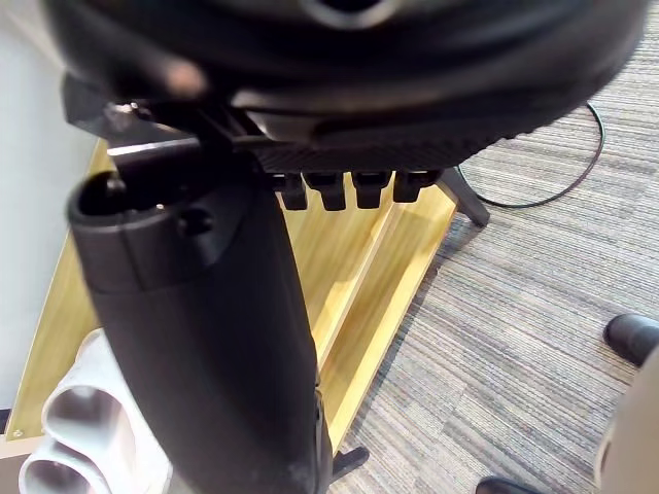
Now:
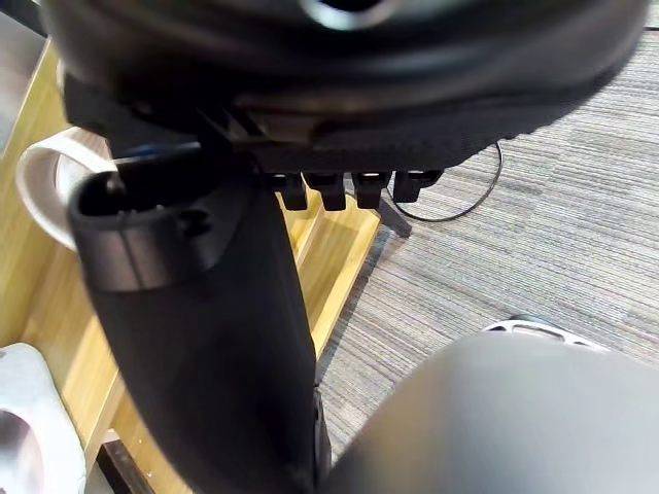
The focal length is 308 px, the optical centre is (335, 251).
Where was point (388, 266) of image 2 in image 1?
[461, 257]
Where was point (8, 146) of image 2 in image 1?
hidden
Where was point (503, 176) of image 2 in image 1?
[605, 153]
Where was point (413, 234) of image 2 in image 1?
[491, 222]
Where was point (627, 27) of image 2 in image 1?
on the gripper
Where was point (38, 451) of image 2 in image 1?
[127, 431]
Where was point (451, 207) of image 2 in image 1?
[539, 190]
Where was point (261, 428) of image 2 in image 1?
on the gripper
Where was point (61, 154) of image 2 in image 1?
hidden
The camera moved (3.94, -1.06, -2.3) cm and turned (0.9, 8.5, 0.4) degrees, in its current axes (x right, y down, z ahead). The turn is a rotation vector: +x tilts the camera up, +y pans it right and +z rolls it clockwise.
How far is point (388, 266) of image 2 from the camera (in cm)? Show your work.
Same point in image 1: (461, 257)
Lens distortion: small
Corrected for the turn = (461, 257) rotated by (-0.9, -8.5, -0.4) degrees = (410, 261)
Disparity in x = 410 - 388 = 22 px
Pixels from centre = 410 - 335 = 75 px
Depth = (focal length * move right - pixels from centre * move ahead) / disparity = (308 * 3.94 - 75 * (-2.3)) / 22 = (1213.52 - (-172.5)) / 22 = 1386.02 / 22 = 63.0 cm
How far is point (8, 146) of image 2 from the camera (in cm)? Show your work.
Same point in image 1: hidden, so can't triangulate
Depth by eye ≈ 29.8 cm
